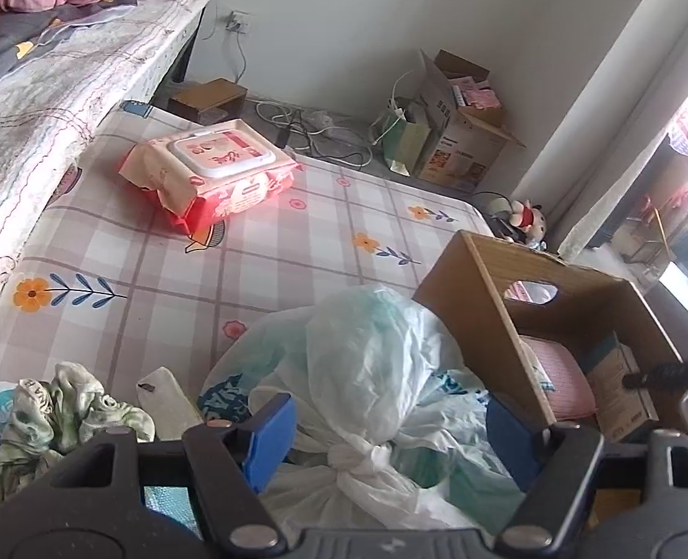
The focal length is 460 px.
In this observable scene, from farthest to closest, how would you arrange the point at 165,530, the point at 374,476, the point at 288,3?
the point at 288,3 → the point at 374,476 → the point at 165,530

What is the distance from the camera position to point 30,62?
50.1 centimetres

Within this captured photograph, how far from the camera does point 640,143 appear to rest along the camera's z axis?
1409 millimetres

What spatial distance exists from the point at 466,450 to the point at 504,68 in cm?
199.1

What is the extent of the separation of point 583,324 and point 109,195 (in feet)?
1.924

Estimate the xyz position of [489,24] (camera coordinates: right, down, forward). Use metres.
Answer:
(0.611, -1.138, 1.745)

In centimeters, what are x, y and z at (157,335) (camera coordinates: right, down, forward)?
(-15.0, 4.4, 34.6)

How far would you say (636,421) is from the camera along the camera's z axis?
0.391 metres

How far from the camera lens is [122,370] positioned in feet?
1.018

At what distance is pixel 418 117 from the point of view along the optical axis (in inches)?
70.27

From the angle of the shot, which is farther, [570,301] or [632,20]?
[632,20]

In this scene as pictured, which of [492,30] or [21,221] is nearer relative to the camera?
[21,221]

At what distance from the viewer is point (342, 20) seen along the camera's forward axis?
1.692 meters

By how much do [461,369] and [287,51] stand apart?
1.801 metres

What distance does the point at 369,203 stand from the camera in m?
0.614

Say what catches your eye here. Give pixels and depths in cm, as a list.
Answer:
- cardboard box (485, 306): 35.4 cm
- checked flowered mat (140, 269): 38.5 cm
- knotted white plastic bag (362, 368): 26.6 cm
- crumpled green-and-white cloth (65, 411): 18.2 cm

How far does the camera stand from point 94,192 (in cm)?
41.7

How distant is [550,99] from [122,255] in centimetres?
166.1
